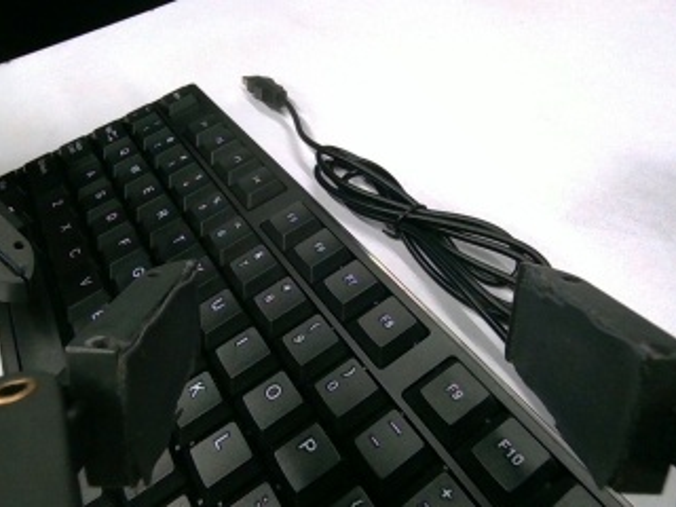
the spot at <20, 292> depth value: 0.14 m
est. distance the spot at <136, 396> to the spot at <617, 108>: 0.24 m
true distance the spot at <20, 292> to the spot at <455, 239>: 0.16 m
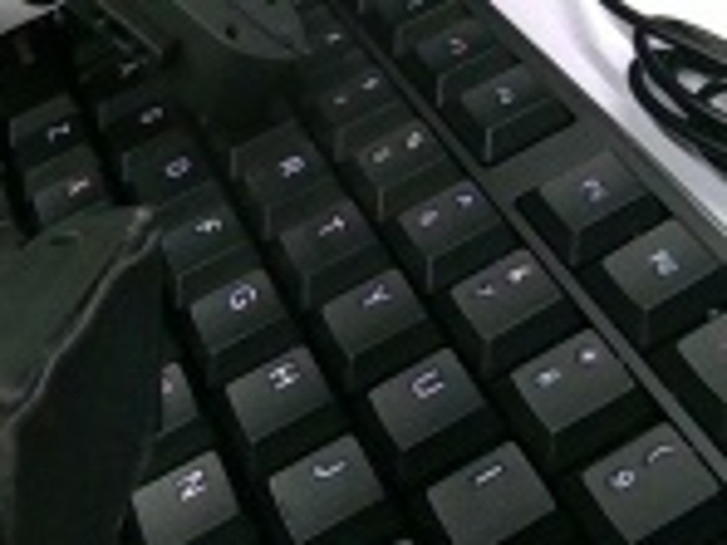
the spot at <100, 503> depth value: 0.08 m
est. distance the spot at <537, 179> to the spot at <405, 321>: 0.04 m
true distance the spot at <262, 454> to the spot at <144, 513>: 0.02 m
